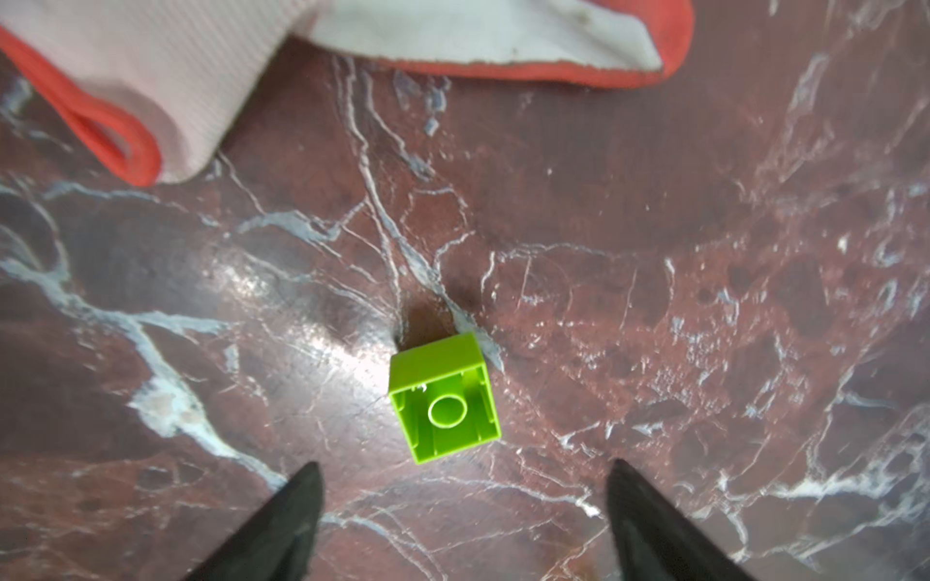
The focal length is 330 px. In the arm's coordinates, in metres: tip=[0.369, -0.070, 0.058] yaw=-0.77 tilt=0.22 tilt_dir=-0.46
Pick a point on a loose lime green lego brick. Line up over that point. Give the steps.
Loose lime green lego brick: pixel (446, 397)
Spot straight below the gripper: (453, 421)
Error right in the picture ≈ -0.002 m
Error up in the picture ≈ 0.005 m
Picture right, in the arm's axes = (cos(yaw), sin(yaw)) = (cos(-0.77), sin(-0.77)) = (0.718, -0.696)
Picture up, in the arm's axes = (-sin(yaw), cos(yaw)) = (0.696, 0.718)
Move = error right × picture right + error up × picture up = -0.002 × (0.718, -0.696) + 0.005 × (0.696, 0.718) = (0.002, 0.005) m
New position = tip + move = (0.369, -0.070) + (0.002, 0.005) = (0.371, -0.065) m
Distance to move = √(0.002² + 0.005²) = 0.005 m
Lined up to begin with (within 0.02 m)? 0.005 < 0.02, so yes
